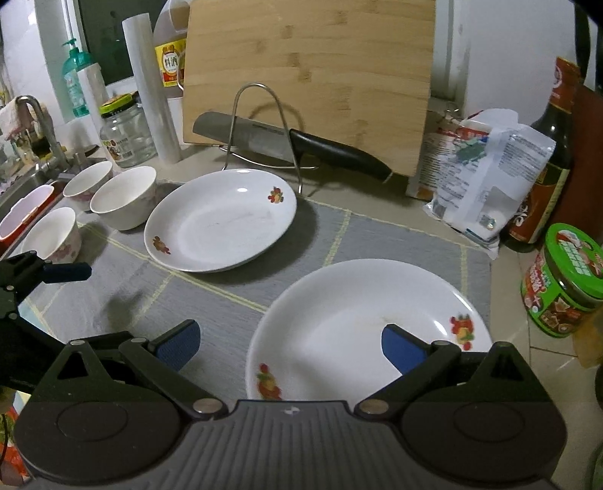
Find out if the spot at pixel 490,136 is farther than 50 cm from the camera
No.
How far is the spot at pixel 181,287 from me, looking through this camera? No need to be exact.
27 cm.
What's the camera's distance to the spot at pixel 332,344? No need to be exact.
22 cm.
Find the distance between the spot at pixel 111,241 and the camera. No need to be exact.
33 cm.
What's the camera's distance to the spot at pixel 146,270? No need to be exact.
29 cm.
